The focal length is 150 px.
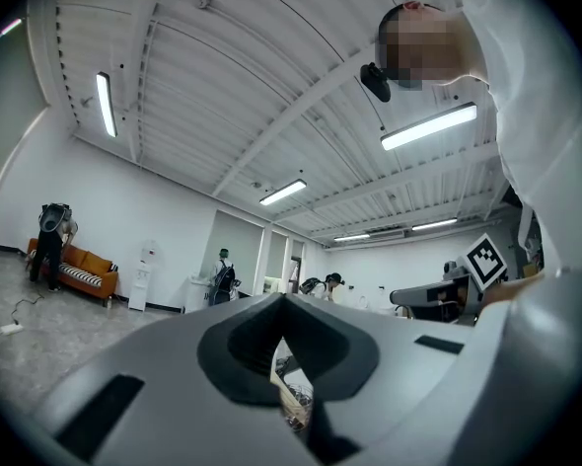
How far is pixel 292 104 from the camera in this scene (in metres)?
1.320

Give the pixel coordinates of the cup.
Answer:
(298, 404)

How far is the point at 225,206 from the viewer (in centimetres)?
356.7

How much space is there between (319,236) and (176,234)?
4.008 m

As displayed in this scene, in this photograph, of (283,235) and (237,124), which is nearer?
(237,124)

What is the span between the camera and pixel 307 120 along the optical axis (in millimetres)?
1546

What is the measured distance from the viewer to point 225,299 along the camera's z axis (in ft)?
8.191

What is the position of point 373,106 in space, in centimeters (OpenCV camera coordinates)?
(94.9, -139.8, 123.1)

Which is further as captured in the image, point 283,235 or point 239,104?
point 283,235

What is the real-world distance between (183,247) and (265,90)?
3135mm

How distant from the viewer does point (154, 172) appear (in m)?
2.232

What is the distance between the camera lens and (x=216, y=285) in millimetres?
2444

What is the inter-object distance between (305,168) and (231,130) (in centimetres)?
131.5

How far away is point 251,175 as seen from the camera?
105.16 inches

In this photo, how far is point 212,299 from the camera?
2.410 metres

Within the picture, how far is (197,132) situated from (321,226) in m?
4.064

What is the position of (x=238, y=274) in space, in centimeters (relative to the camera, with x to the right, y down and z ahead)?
(-134.3, 109.2, 363.1)

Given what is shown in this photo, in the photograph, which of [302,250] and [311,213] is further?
[302,250]
